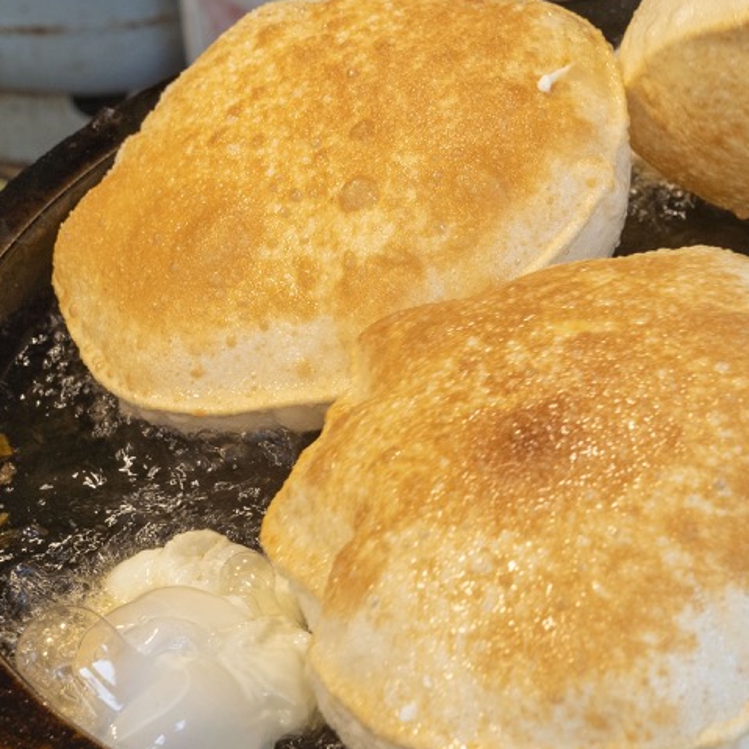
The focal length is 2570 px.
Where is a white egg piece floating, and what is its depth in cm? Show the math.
Position in the image: (179, 660)
Edges: (16, 645), (307, 676)
Apparent size = √((307 − 16)² + (676 − 645)²) = 293 px
Actual size ≈ 7.6 cm
Distance from the camera = focal length × actual size / apparent size = 2570 × 7.6 / 293 = 66.7 cm
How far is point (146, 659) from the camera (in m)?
0.66
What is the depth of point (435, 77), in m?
0.77
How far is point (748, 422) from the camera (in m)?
0.66
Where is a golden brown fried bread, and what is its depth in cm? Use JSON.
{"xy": [624, 554], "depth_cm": 63.2}
